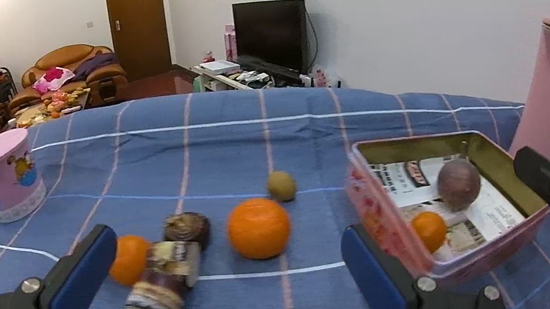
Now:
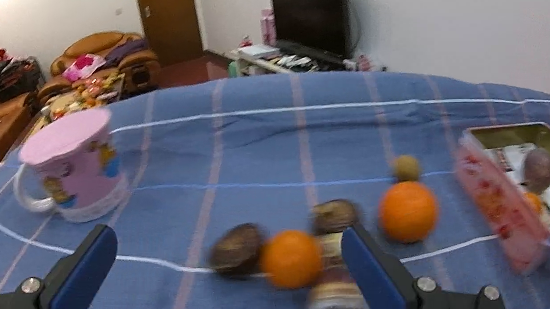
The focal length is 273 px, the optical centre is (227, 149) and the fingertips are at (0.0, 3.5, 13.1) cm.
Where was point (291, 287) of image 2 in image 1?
[121, 282]
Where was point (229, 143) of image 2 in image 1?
[124, 159]
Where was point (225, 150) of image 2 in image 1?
[118, 165]
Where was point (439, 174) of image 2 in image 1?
[325, 190]
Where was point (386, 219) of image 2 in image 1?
[230, 234]
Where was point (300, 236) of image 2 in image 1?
[137, 241]
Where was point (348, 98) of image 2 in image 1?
[239, 116]
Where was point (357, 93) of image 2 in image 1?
[248, 110]
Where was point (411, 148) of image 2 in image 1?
[298, 164]
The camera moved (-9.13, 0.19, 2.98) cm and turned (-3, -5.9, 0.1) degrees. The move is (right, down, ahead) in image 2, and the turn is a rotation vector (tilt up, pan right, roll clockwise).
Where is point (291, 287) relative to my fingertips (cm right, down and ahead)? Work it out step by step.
Match in image 1: (121, 282)
Lens distortion: too large to triangulate
Estimated depth ≈ 13.8 cm
Right of the camera ≈ 3.6 cm
Down from the camera ≈ 7.9 cm
From the fingertips = (right, down, depth) − fingertips = (3.6, 7.9, 13.8) − (0.0, 3.5, 13.1) = (3.6, 4.4, 0.7) cm
Between the fingers? no
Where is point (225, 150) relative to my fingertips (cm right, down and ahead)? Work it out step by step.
Match in image 1: (118, 165)
Lens distortion: too large to triangulate
Estimated depth ≈ 28.7 cm
Right of the camera = (x − centre x) × depth / focal length = (225 − 227) × 28.7 / 273 = -0.2 cm
Down from the camera = (y − centre y) × depth / focal length = (150 − 149) × 28.7 / 273 = 0.1 cm
From the fingertips = (right, down, depth) − fingertips = (-0.2, 0.1, 28.7) − (0.0, 3.5, 13.1) = (-0.2, -3.4, 15.6) cm
Between the fingers? no
